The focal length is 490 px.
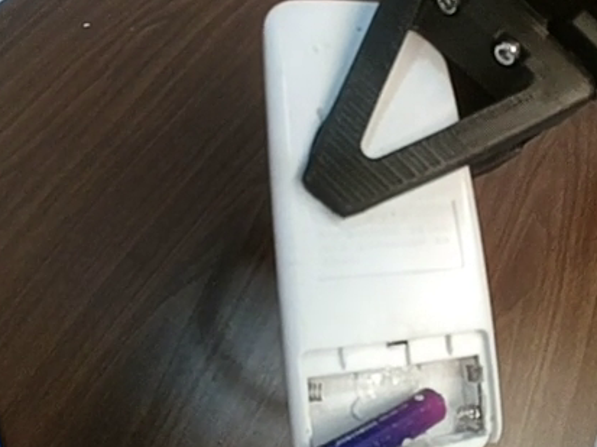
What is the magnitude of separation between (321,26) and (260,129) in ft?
0.78

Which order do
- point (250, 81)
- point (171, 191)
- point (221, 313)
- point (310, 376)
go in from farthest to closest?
point (250, 81)
point (171, 191)
point (221, 313)
point (310, 376)

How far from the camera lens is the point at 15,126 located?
1.191 ft

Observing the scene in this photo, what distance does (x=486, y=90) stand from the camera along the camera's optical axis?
0.13 meters

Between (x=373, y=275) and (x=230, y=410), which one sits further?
(x=230, y=410)

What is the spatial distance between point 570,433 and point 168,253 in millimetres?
279

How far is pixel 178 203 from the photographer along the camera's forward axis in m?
0.33

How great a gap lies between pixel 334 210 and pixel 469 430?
0.07 metres

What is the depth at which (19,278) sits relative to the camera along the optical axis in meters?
0.29

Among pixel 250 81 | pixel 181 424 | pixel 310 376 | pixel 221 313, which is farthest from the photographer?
pixel 250 81

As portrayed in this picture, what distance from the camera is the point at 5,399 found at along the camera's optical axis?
25.2cm

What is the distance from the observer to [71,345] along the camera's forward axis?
27.2cm

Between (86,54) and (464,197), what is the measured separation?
0.41 meters

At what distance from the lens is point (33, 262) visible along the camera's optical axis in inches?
11.83

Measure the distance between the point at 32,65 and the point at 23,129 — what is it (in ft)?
0.28

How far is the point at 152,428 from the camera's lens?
250 mm

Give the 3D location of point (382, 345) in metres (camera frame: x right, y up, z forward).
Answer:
(0.020, -0.029, 0.112)

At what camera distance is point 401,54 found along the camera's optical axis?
0.13m

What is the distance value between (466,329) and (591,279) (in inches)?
9.90

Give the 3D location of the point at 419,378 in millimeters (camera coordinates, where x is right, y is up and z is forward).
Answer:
(30, -38, 114)

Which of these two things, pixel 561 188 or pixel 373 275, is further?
pixel 561 188

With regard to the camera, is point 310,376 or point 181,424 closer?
point 310,376

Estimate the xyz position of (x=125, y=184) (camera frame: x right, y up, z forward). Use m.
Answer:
(-0.124, 0.028, 0.334)
